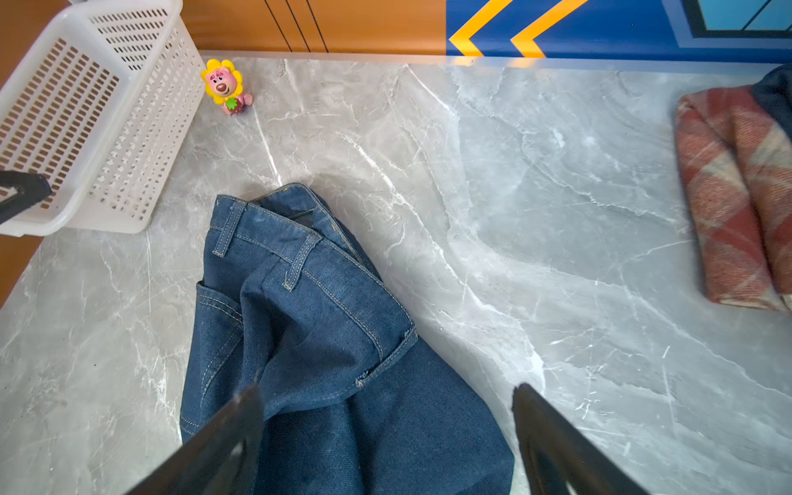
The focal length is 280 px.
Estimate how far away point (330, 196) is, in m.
0.359
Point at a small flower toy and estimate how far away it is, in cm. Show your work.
Position in the image: (221, 78)
Edges: (211, 96), (241, 74)
Apparent size = √((241 − 211)² + (96 − 74)²) = 37 px
True size ≈ 5.4 cm
Distance = focal length × true size / apparent size = 280 × 5.4 / 37 = 40.9 cm
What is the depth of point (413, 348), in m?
0.261
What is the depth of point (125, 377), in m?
0.338
